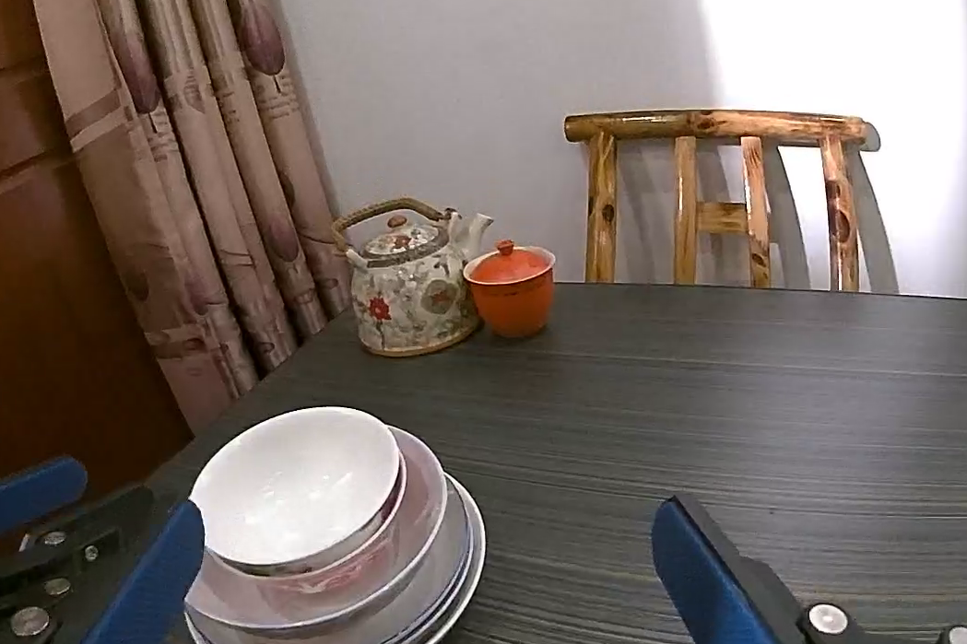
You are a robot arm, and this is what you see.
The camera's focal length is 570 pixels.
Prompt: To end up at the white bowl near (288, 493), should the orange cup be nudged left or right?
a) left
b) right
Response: a) left

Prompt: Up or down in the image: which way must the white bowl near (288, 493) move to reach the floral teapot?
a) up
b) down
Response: a) up

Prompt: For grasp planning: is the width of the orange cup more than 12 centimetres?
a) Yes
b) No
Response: b) No

